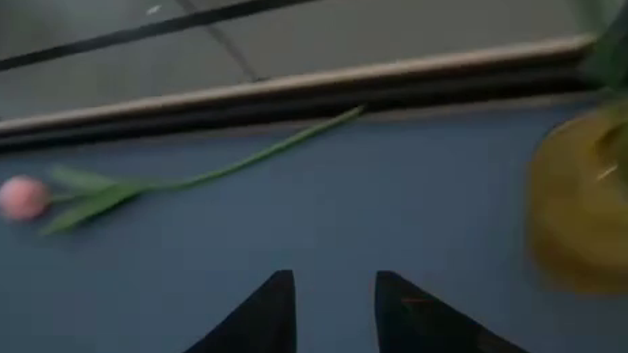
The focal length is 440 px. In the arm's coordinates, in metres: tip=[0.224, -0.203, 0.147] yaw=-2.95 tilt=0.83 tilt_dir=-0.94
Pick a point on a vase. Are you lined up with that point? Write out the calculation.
Vase: pixel (625, 189)
Going straight down, the gripper lands at: (433, 341)
Offset right in the picture: about 0.080 m
Offset up in the picture: about 0.039 m
Picture right, in the arm's axes = (cos(yaw), sin(yaw)) = (cos(-2.95), sin(-2.95)) = (-0.982, -0.190)
Picture up, in the arm's axes = (-sin(yaw), cos(yaw)) = (0.190, -0.982)
Move = offset right * picture right + offset up * picture up = 0.080 * (-0.982, -0.190) + 0.039 * (0.190, -0.982) = (-0.071, -0.053) m
Goal = tip + move = (0.224, -0.203) + (-0.071, -0.053) = (0.153, -0.256) m
Length of the move = sqrt((-0.071)^2 + (-0.053)^2) = 0.089 m
Lined up (within 0.02 m)? 0.089 >= 0.02, so no
